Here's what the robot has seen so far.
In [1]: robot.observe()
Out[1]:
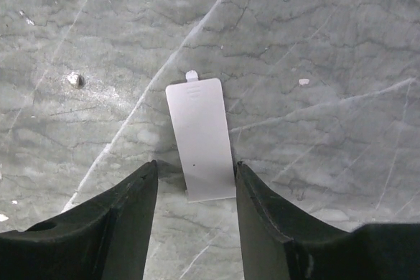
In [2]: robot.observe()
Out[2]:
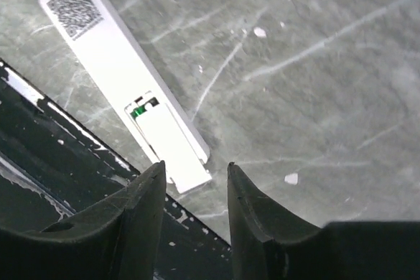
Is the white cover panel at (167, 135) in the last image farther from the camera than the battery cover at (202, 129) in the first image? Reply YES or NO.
YES
